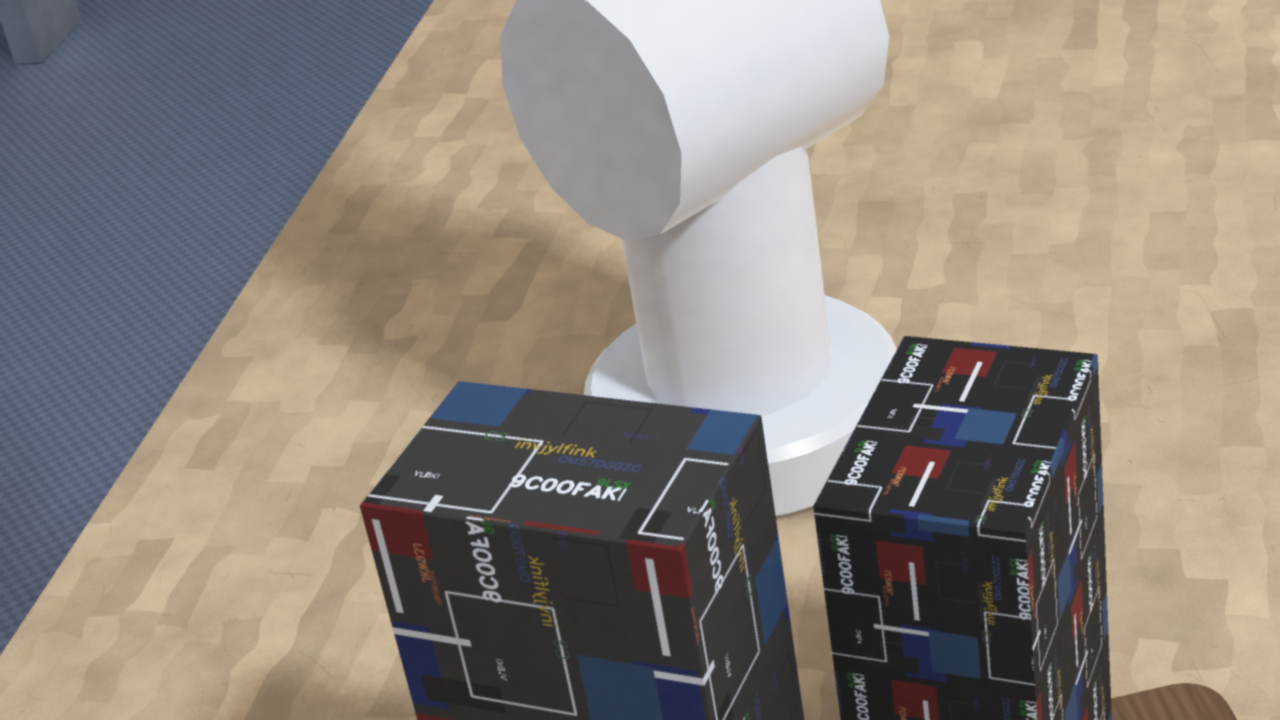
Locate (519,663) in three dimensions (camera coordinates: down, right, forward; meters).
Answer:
(0.089, -0.035, 0.638)

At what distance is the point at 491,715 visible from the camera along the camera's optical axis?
0.656 metres

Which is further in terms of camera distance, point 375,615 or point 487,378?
point 487,378

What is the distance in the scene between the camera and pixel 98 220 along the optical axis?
2.765 meters

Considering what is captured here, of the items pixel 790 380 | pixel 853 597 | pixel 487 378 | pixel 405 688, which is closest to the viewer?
pixel 853 597

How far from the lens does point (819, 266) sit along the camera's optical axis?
0.916m

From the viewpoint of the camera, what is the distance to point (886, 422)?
0.674m

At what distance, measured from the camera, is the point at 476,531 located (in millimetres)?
613

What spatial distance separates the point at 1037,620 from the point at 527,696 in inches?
6.03

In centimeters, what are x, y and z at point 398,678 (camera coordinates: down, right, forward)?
(12.6, -9.5, 85.8)

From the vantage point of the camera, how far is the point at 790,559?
884 millimetres

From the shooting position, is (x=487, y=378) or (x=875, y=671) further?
(x=487, y=378)

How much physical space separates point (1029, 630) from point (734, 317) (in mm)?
275

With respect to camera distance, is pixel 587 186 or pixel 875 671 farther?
pixel 587 186

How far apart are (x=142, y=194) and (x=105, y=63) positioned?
0.463 m

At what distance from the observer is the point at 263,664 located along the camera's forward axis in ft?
2.879

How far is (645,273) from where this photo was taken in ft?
2.924

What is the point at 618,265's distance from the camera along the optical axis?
1.104 m

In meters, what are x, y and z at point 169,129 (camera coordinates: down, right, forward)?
(-0.315, -0.642, 2.965)

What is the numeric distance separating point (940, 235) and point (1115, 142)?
0.406 ft

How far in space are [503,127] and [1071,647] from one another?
0.643m

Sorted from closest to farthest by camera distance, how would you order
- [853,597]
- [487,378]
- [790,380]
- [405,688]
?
[853,597]
[405,688]
[790,380]
[487,378]

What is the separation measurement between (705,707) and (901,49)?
71.9cm
